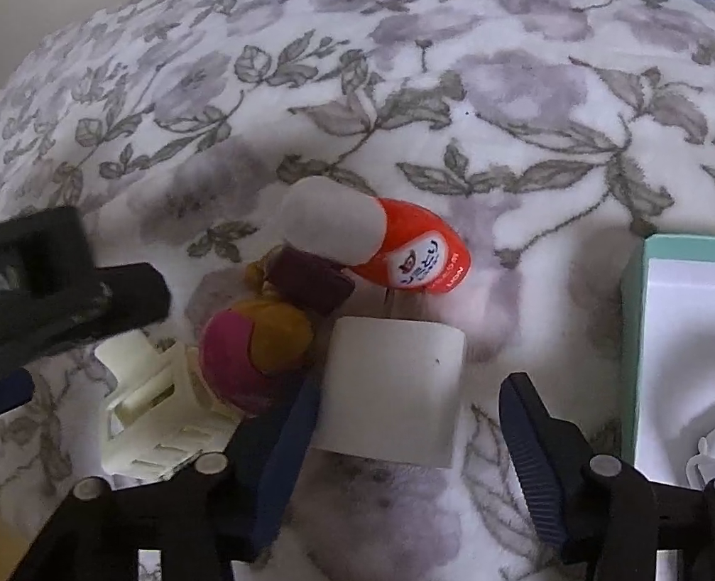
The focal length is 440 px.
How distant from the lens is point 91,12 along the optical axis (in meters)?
0.44

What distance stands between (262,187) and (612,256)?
15.5 cm

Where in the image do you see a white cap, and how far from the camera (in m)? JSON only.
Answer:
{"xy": [334, 222], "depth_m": 0.107}

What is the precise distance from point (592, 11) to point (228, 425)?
29.6cm

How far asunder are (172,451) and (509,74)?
8.31 inches

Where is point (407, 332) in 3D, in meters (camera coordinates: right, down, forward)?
(0.015, 0.012, 0.127)

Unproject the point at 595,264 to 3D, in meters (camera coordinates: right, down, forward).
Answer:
(0.087, -0.009, 0.144)

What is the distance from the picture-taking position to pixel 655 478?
0.11m

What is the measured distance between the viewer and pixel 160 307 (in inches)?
4.88

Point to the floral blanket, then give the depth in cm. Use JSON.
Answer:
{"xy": [538, 106], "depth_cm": 17.4}

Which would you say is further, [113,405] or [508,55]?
[508,55]

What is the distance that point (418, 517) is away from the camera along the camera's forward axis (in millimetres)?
127

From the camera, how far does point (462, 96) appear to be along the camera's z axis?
0.605ft

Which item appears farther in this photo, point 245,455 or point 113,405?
point 113,405

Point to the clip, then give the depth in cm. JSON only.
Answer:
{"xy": [148, 405], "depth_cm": 14.5}

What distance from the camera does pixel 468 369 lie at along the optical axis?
5.61 inches

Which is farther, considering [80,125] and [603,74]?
[80,125]

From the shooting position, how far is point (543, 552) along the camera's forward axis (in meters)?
0.11

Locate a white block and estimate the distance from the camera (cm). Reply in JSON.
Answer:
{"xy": [393, 391], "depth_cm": 12.1}

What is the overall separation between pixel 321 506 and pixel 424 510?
0.113ft

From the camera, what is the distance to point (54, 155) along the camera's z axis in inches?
11.01
